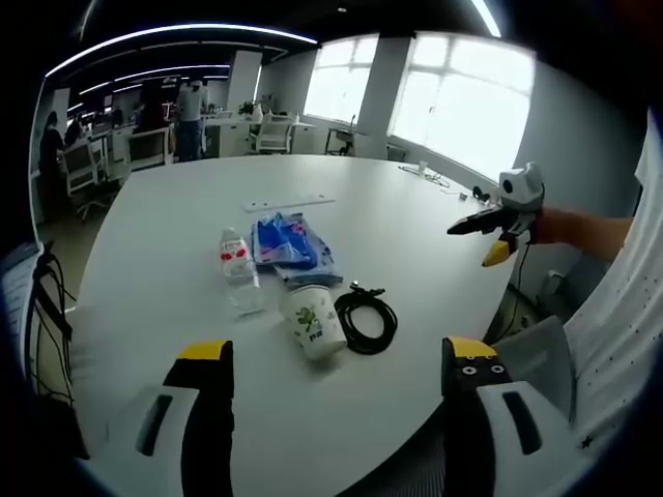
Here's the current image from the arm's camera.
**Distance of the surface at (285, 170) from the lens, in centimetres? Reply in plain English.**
The surface at (285, 170) lies at roughly 88.3cm from the camera.

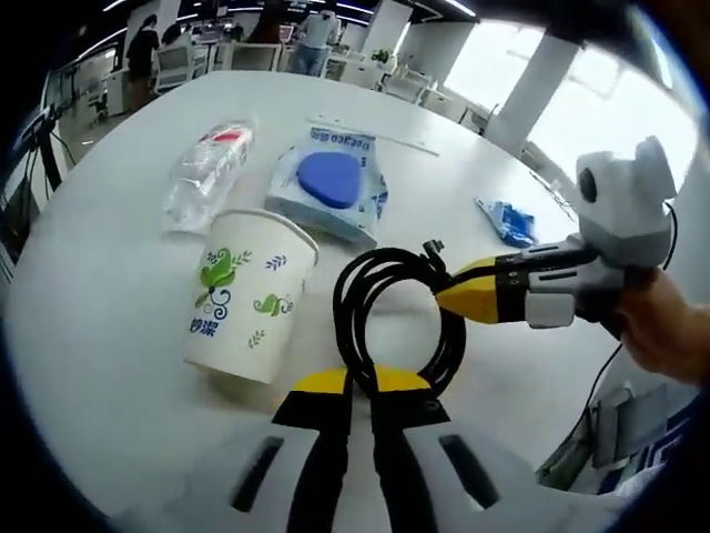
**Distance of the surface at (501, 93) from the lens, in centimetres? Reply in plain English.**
The surface at (501, 93) lies at roughly 217.5cm from the camera.

